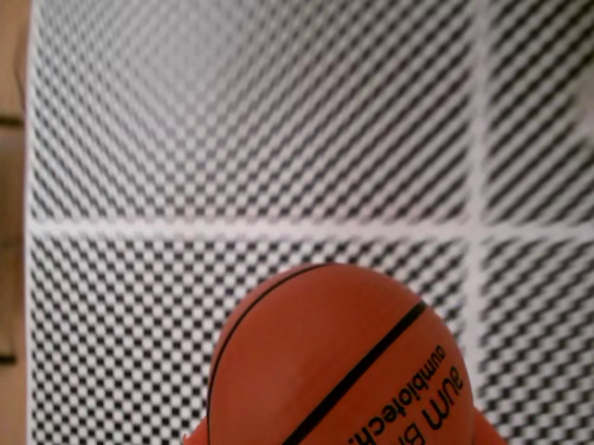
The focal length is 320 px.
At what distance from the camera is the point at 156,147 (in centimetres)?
19.2

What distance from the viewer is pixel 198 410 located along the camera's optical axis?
7.50 inches

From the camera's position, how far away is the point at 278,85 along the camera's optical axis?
18.3 centimetres

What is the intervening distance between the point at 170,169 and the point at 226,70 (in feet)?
0.22

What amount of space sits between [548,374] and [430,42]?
0.612ft

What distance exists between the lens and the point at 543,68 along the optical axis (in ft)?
0.54

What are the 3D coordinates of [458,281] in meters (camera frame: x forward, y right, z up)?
(0.172, 0.087, -0.029)

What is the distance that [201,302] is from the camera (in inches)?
7.48

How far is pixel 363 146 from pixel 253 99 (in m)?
0.07

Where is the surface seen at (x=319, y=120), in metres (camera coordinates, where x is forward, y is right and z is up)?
(0.180, 0.014, 0.060)

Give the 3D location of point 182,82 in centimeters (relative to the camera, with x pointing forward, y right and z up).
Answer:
(19.0, -6.6, 8.5)

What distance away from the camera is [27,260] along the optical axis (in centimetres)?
20.6

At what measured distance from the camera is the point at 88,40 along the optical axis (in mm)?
199

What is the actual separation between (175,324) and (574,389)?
0.22 metres

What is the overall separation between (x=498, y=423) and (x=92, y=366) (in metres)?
0.24

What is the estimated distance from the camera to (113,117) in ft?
0.64

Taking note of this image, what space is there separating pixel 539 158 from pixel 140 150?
0.22m

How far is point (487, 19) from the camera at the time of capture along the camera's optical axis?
169 mm
